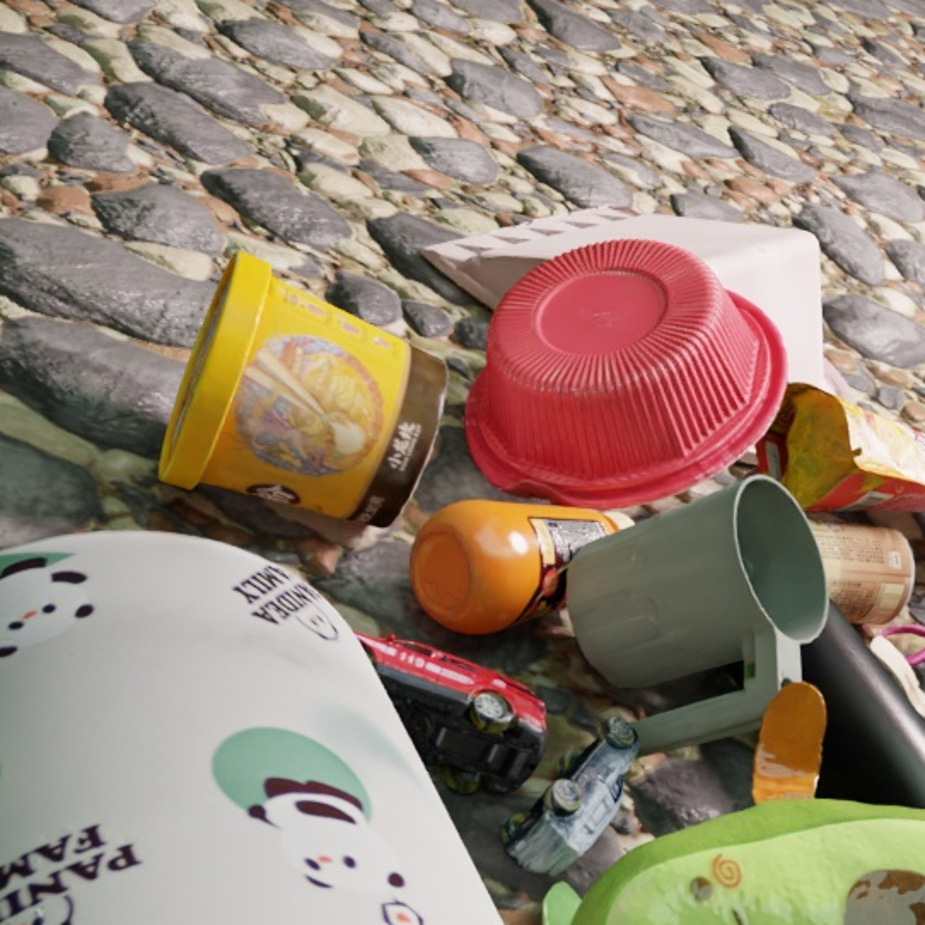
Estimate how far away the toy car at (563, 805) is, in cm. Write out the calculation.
Opposite edges: (638, 735), (516, 863)
Real span ≈ 7.9 cm
Span in pixels = √((638 - 516)² + (863 - 735)²) = 177 px
Focal length ≈ 1570 px
Depth = focal length · real span / span in pixels = 1570 · 7.9 / 177 = 70.1 cm
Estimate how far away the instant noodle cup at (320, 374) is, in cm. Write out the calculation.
Opposite edges: (187, 363), (433, 445)
Real span ≈ 13.0 cm
Span in pixels = √((433 - 187)² + (445 - 363)²) = 259 px
Depth = focal length · real span / span in pixels = 1570 · 13.0 / 259 = 78.8 cm
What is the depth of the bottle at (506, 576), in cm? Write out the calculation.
Opposite edges: (437, 511), (630, 525)
Real span ≈ 10.0 cm
Span in pixels = √((630 - 437)² + (525 - 511)²) = 194 px
Depth = focal length · real span / span in pixels = 1570 · 10.0 / 194 = 80.9 cm
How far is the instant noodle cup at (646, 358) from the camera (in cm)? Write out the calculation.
Opposite edges: (474, 382), (788, 382)
Real span ≈ 17.8 cm
Span in pixels = 788 - 474 = 314 px
Depth = focal length · real span / span in pixels = 1570 · 17.8 / 314 = 89.0 cm
